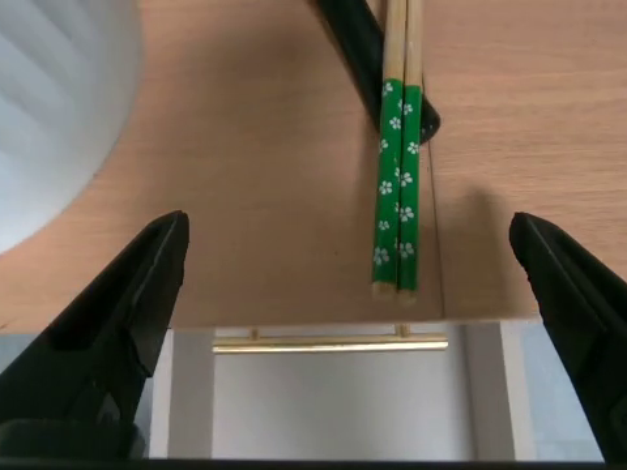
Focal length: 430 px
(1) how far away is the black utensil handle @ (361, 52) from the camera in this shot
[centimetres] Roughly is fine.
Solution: 16 cm
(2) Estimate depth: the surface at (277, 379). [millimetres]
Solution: 515 mm
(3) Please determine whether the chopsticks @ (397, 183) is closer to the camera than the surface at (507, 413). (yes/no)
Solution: yes
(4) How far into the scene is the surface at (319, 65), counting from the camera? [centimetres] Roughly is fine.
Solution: 17 cm
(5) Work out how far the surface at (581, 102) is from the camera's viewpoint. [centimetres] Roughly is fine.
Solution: 15 cm
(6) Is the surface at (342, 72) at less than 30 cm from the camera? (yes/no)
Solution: yes
